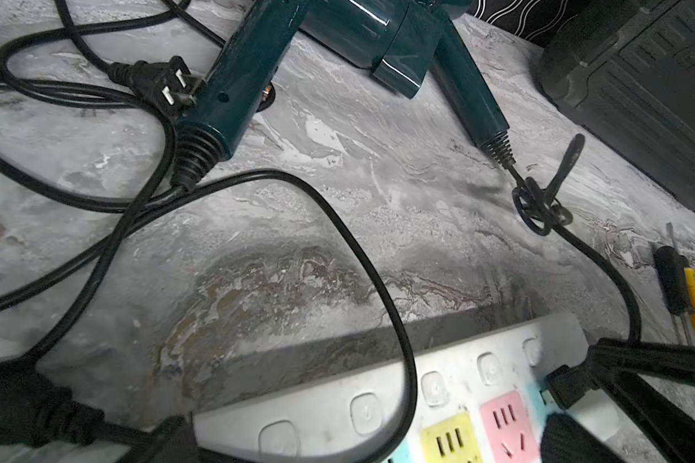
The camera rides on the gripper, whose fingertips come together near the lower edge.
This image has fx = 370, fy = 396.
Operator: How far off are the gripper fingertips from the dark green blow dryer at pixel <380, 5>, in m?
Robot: 0.273 metres
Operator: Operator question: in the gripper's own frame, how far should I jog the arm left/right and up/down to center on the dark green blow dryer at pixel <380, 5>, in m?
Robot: right 0.007 metres, up 0.103 metres
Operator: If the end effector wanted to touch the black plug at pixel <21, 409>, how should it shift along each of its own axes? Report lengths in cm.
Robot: left 12.0 centimetres, down 2.2 centimetres, forward 2.4 centimetres
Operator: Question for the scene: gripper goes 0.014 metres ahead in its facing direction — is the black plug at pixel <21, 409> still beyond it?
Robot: yes
